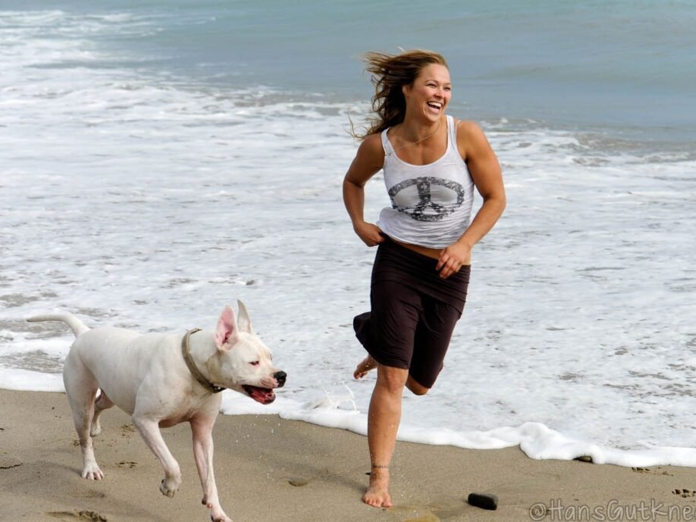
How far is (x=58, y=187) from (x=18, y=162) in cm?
294

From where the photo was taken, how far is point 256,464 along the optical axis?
1003 centimetres

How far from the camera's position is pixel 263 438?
35.1 feet

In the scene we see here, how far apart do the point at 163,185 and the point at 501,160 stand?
4.82 m

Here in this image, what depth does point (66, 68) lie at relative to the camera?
158 ft

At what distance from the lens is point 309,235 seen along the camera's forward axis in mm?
19108

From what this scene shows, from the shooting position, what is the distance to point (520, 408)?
11.5m

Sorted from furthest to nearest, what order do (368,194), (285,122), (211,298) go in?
(285,122) > (368,194) > (211,298)

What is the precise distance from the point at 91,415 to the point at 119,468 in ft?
1.57

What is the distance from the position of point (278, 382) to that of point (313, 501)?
4.22 ft

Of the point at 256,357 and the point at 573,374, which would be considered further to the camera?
the point at 573,374

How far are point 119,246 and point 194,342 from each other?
10.2 metres

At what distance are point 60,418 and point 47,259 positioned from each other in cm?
648

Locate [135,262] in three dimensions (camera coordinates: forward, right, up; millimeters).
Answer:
(17244, -1668, -15)

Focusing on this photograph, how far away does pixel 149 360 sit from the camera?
8.40m

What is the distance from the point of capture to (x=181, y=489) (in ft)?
30.6

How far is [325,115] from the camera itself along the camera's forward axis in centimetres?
3478

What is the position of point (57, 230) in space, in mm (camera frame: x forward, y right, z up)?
(19350, -2568, 267)

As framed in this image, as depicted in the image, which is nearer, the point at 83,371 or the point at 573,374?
the point at 83,371

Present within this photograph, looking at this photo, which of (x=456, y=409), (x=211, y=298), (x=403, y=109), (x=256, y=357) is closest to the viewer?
(x=256, y=357)

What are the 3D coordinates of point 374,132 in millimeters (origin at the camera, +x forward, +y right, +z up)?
(9727, 119, 572)

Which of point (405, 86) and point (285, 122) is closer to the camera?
point (405, 86)

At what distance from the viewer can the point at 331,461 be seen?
10211 millimetres
